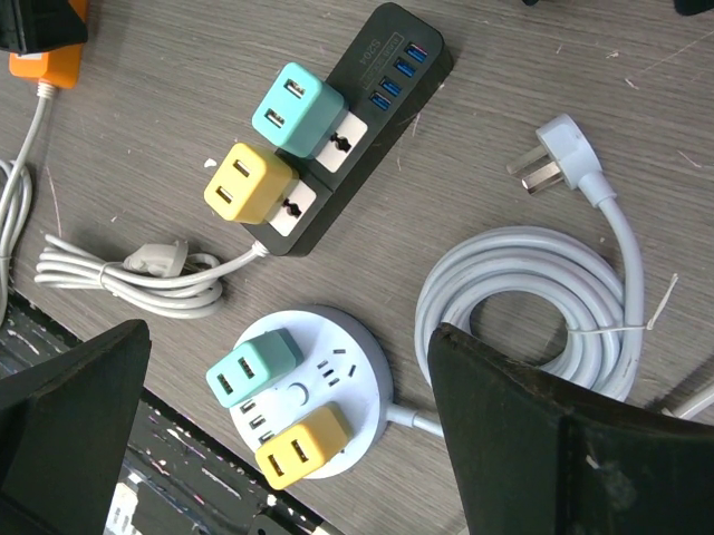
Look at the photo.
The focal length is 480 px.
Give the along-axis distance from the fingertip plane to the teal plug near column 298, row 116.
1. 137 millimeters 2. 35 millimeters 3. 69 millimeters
1
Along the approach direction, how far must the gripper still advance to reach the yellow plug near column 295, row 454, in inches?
0.3 inches.
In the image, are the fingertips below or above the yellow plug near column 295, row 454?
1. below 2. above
2
